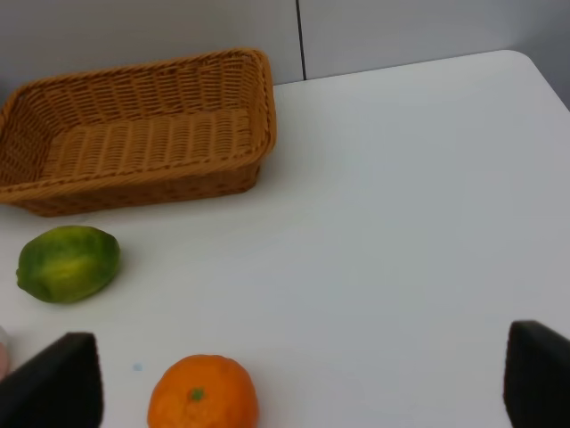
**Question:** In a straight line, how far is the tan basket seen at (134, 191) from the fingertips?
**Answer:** 16.5 inches

